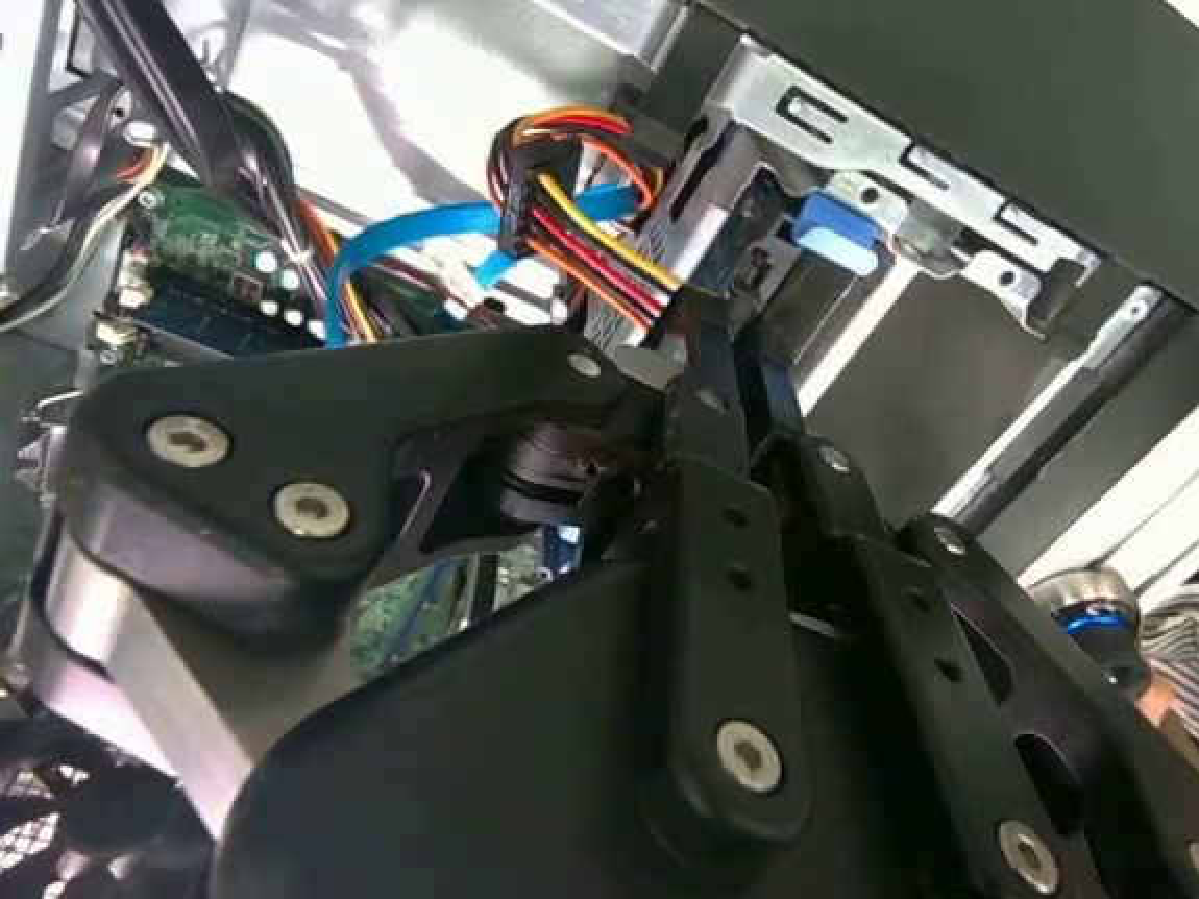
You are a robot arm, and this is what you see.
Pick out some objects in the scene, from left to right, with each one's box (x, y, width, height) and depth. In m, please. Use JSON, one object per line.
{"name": "black cable bundle", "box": [0, 86, 123, 248], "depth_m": 0.226}
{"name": "green circuit board", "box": [142, 184, 142, 121], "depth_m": 0.297}
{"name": "blue flat cable", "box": [325, 184, 313, 164], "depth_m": 0.211}
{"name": "green circuit board", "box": [352, 542, 198, 136], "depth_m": 0.408}
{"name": "blue flat cable", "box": [473, 250, 44, 40], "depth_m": 0.252}
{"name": "multicolored power cable", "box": [488, 106, 194, 224], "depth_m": 0.158}

